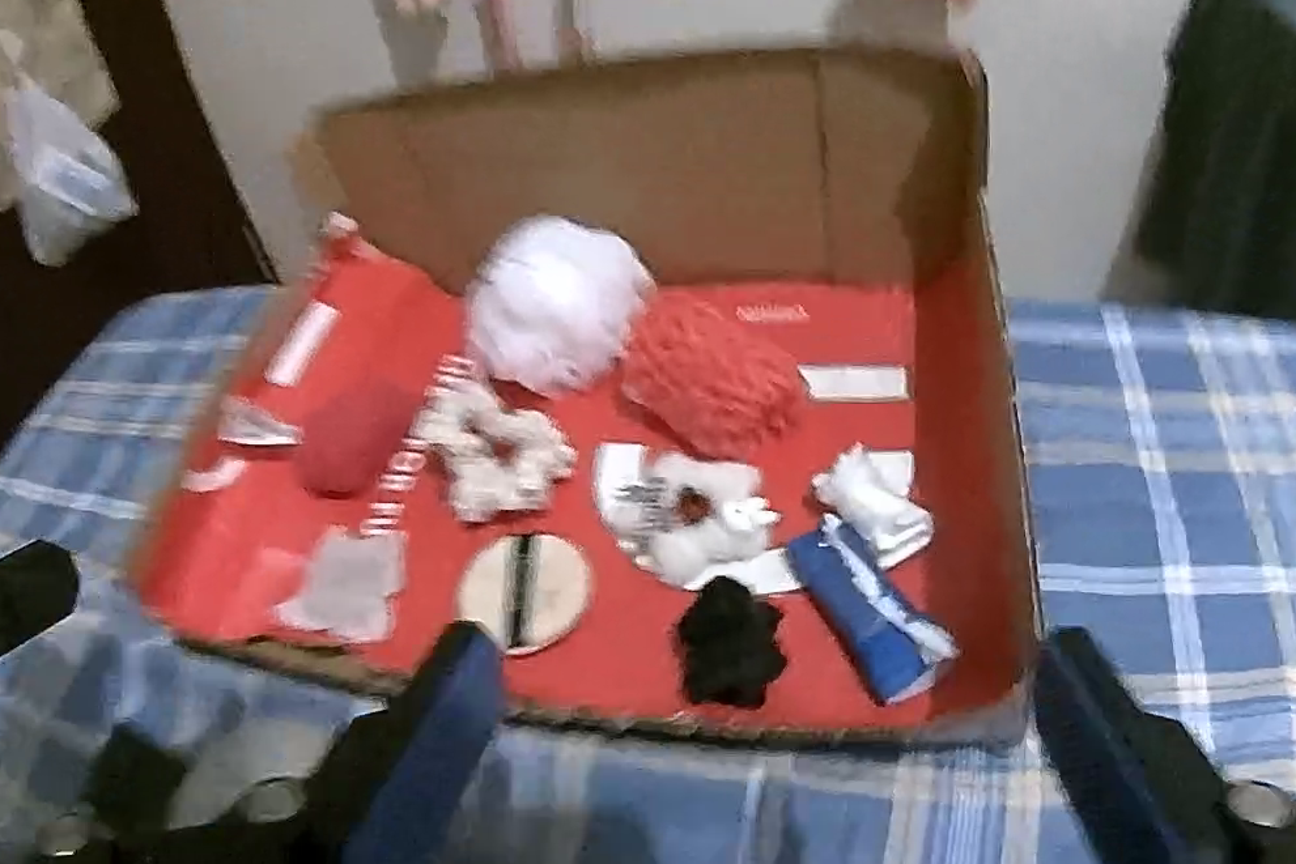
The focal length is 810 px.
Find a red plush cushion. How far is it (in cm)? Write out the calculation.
Pixel: (705, 375)
Endpoints: (633, 332), (785, 431)
Size in pixels = √((785 − 633)² + (431 − 332)²) = 181 px
True size ≈ 7.8 cm
Distance from the camera = focal length × true size / size in pixels = 810 × 7.8 / 181 = 34.9 cm
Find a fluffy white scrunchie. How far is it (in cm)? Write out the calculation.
Pixel: (553, 305)
Endpoints: (516, 382), (589, 227)
Size in pixels = √((589 − 516)² + (382 − 227)²) = 171 px
True size ≈ 8.2 cm
Distance from the camera = focal length × true size / size in pixels = 810 × 8.2 / 171 = 38.8 cm
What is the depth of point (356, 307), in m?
0.413
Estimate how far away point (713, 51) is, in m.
0.348
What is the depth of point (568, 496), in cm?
34.0
